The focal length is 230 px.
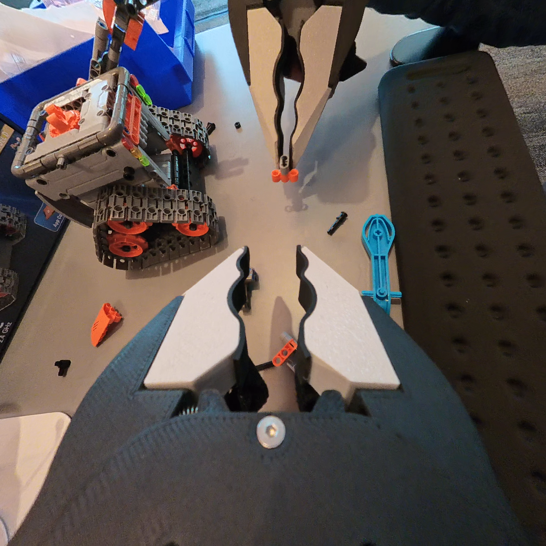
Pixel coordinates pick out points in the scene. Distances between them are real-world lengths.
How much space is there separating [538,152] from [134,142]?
1.478 m

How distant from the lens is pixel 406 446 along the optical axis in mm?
47

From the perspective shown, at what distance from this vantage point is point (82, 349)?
24.3 centimetres

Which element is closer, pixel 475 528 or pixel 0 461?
pixel 475 528

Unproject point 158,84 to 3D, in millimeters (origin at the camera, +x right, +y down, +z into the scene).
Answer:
(-155, -257, 312)

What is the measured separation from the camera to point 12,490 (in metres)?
0.206

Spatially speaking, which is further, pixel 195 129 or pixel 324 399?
pixel 195 129

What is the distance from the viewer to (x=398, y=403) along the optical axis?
58 millimetres

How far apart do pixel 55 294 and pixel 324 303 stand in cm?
34.7

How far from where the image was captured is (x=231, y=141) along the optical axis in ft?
0.966

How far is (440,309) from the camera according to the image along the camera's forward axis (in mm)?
155

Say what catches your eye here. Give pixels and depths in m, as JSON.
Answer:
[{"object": "tracked vehicle", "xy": [118, 177], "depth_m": 0.186}]

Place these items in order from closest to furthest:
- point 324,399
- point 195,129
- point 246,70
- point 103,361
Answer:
1. point 324,399
2. point 246,70
3. point 103,361
4. point 195,129

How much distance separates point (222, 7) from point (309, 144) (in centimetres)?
278.1

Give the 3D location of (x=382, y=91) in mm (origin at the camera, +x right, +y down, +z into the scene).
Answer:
(115, -191, 241)

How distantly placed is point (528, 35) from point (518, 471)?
35.7cm

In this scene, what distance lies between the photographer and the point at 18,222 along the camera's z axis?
0.272m

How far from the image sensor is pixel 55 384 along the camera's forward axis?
23.7 centimetres
